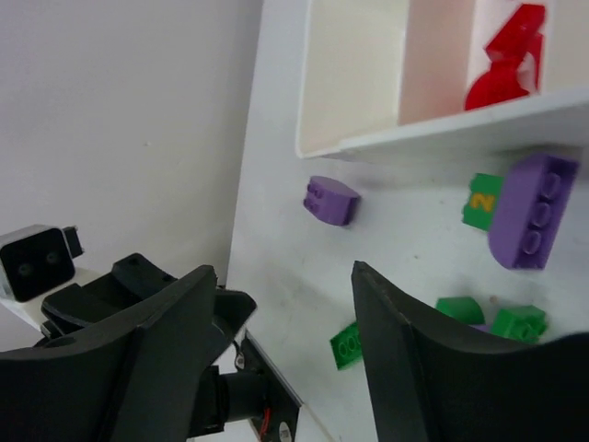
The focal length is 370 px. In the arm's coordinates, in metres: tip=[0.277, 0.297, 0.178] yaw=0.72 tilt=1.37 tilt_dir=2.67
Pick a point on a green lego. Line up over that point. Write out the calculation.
Green lego: pixel (477, 212)
Spot straight below the gripper: (514, 285)
Gap right in the image ≈ 0.005 m (measured in the arm's xy plane; from this camera angle, the point appears left of the landing spot)
Gap up in the image ≈ 0.041 m
Image right, in the arm's axes = (cos(yaw), sin(yaw)) = (cos(0.72), sin(0.72)) = (0.752, 0.659)
Image up, in the arm's axes = (-sin(yaw), cos(yaw)) = (-0.659, 0.752)
Move = gap right × image right + gap up × image up = 0.005 × (0.752, 0.659) + 0.041 × (-0.659, 0.752) = (-0.023, 0.034) m
New position = tip + move = (0.277, 0.297) + (-0.023, 0.034) = (0.254, 0.331) m
Length of the move = √((-0.023)² + 0.034²) = 0.041 m
Lined up before moving (within 0.02 m)? 0.041 ≥ 0.02, so no
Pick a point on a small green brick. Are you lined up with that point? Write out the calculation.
Small green brick: pixel (522, 324)
Spot straight below the gripper: (514, 285)
Gap right in the image ≈ 0.014 m
Gap up in the image ≈ -0.023 m
Image right, in the arm's axes = (cos(yaw), sin(yaw)) = (cos(0.72), sin(0.72)) = (0.752, 0.659)
Image up, in the arm's axes = (-sin(yaw), cos(yaw)) = (-0.659, 0.752)
Move = gap right × image right + gap up × image up = 0.014 × (0.752, 0.659) + (-0.023) × (-0.659, 0.752) = (0.026, -0.008) m
New position = tip + move = (0.277, 0.297) + (0.026, -0.008) = (0.303, 0.289) m
Length of the move = √(0.026² + (-0.008)²) = 0.027 m
Lined up (within 0.02 m)? 0.027 ≥ 0.02, so no
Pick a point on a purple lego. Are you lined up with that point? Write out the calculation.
Purple lego: pixel (537, 189)
Spot straight below the gripper: (514, 285)
Gap right in the image ≈ 0.042 m
Gap up in the image ≈ 0.043 m
Image right, in the arm's axes = (cos(yaw), sin(yaw)) = (cos(0.72), sin(0.72)) = (0.752, 0.659)
Image up, in the arm's axes = (-sin(yaw), cos(yaw)) = (-0.659, 0.752)
Move = gap right × image right + gap up × image up = 0.042 × (0.752, 0.659) + 0.043 × (-0.659, 0.752) = (0.003, 0.060) m
New position = tip + move = (0.277, 0.297) + (0.003, 0.060) = (0.280, 0.357) m
Length of the move = √(0.003² + 0.060²) = 0.060 m
Lined up (within 0.02 m)? 0.060 ≥ 0.02, so no
